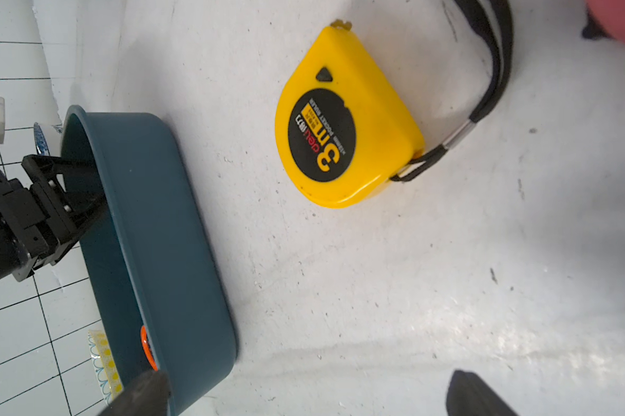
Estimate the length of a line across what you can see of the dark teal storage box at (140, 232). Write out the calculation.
Physical size: about 21.0 cm
Edge pixels: (104, 113), (192, 403)
Apparent size = sqrt((192 - 104)^2 + (403 - 113)^2) = 303 px
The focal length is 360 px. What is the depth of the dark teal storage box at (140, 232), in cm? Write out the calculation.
Distance = focal length * physical size / apparent size = 360 * 21.0 / 303 = 25.0 cm
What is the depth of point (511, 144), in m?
0.116
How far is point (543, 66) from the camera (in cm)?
10.5
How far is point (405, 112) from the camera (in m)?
0.129
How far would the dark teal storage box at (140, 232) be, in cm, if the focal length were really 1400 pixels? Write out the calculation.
Distance = focal length * physical size / apparent size = 1400 * 21.0 / 303 = 97.0 cm
